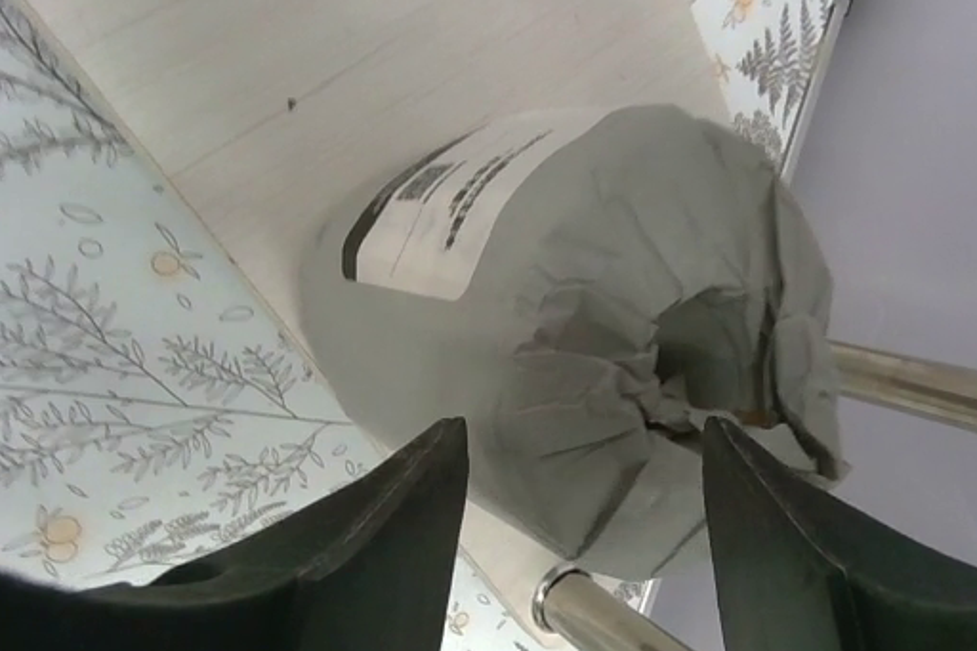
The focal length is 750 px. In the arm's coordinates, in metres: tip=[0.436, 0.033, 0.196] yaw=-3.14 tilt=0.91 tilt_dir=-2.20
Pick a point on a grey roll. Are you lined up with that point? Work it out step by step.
Grey roll: pixel (552, 310)
Spot straight below the gripper: (575, 429)
Offset right in the image ~ -0.001 m
Offset up in the image ~ 0.023 m
Image right, in the arm's axes = (cos(yaw), sin(yaw)) = (cos(-3.14), sin(-3.14)) = (-1.000, -0.002)
Image up, in the arm's axes = (-sin(yaw), cos(yaw)) = (0.002, -1.000)
Move = offset right * image right + offset up * image up = -0.001 * (-1.000, -0.002) + 0.023 * (0.002, -1.000) = (0.001, -0.023) m
Target = tip + move = (0.436, 0.033) + (0.001, -0.023) = (0.437, 0.010) m
Length of the move = sqrt(0.001**2 + (-0.023)**2) = 0.023 m
Lined up (within 0.02 m)? 0.023 >= 0.02, so no
